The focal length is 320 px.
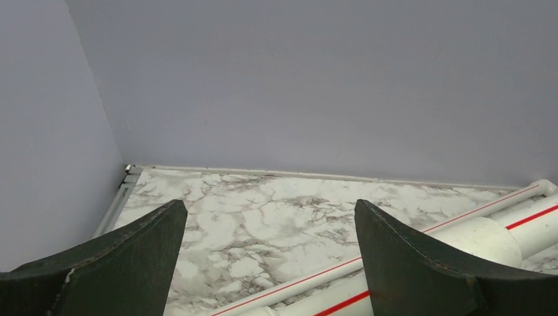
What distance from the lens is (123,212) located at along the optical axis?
2.106 ft

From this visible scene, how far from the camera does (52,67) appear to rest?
51.2 cm

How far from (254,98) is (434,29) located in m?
0.35

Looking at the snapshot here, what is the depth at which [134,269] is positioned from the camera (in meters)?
0.10

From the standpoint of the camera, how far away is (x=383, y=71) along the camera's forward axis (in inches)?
23.70

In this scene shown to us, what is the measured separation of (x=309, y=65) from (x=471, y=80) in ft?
1.05

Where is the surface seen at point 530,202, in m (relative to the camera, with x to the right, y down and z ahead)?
(0.611, 0.108, 0.742)

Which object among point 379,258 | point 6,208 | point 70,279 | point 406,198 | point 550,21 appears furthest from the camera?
point 406,198

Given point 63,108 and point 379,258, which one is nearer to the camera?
point 379,258

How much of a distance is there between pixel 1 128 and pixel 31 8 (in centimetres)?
18.5

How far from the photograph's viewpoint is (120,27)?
567mm

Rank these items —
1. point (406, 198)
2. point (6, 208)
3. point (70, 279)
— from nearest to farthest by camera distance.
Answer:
point (70, 279)
point (6, 208)
point (406, 198)

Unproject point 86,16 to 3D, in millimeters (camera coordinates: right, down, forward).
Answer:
(-337, -247, 557)

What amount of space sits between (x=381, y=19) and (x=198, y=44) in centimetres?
32.8

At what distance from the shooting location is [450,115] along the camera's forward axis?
0.66 metres

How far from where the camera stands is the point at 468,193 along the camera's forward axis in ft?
2.47

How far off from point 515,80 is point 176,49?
2.144 ft

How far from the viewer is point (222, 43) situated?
0.58m

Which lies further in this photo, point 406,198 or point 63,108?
point 406,198

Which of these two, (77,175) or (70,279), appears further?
(77,175)

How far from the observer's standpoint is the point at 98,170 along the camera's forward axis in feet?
2.16

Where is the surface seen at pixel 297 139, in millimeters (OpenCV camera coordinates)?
(42, -42, 712)

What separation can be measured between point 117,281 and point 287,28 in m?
0.54
